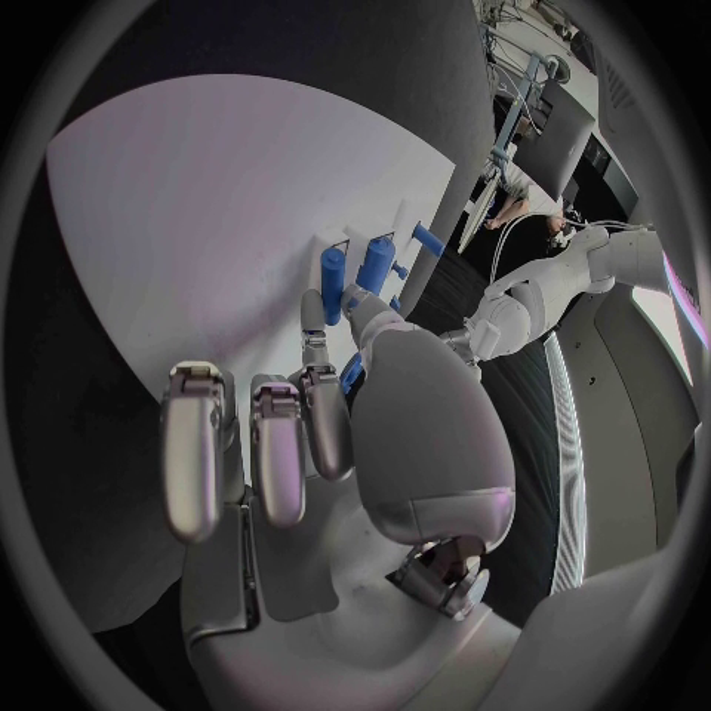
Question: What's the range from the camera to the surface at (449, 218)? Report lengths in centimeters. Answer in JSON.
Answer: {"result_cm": 42.0}

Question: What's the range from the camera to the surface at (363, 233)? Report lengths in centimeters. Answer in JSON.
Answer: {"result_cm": 13.2}

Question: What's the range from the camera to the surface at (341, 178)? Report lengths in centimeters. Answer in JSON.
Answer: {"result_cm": 10.3}

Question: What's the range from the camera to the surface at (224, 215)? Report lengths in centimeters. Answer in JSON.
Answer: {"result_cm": 6.5}

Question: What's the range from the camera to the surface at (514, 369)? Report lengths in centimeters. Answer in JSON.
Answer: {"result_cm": 136.2}

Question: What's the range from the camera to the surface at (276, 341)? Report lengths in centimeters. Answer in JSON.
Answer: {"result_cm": 14.5}

